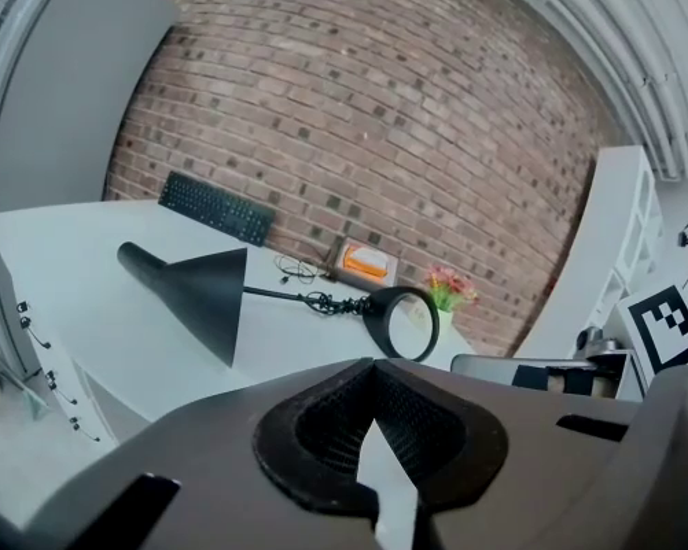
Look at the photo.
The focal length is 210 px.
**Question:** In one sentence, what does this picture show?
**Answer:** It shows a gripper's view of a white desk with assorted items on it, in front of a brick wall.

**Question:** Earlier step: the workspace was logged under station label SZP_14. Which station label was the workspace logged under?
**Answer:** SZP_14

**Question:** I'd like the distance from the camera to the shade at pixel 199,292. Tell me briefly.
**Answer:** Measured from the camera, the shade at pixel 199,292 is 201 mm away.

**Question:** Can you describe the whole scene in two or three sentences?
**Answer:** A white desk stands against a brick wall, seen through a wide, distorted lens with a dark gripper in the foreground. On the desk are a black object with a cone-shaped end, a dark keyboard, some cables, an orange and white packet in a box, and a small bunch of flowers. White shelving and a black and white square marker are visible on the right.

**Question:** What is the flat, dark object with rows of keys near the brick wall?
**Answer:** A keyboard

